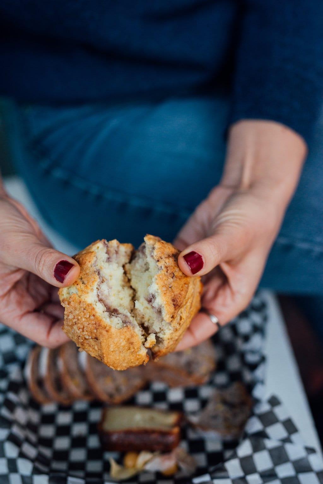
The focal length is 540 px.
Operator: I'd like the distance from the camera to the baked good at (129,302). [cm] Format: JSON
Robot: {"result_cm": 34.0}
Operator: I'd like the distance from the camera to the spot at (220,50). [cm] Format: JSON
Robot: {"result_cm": 46.5}
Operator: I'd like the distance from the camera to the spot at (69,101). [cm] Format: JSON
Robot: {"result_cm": 48.1}
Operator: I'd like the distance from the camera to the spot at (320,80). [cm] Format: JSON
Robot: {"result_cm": 42.8}
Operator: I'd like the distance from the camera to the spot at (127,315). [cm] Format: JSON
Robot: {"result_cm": 33.2}
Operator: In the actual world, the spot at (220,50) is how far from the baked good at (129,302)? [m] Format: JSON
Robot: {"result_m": 0.248}
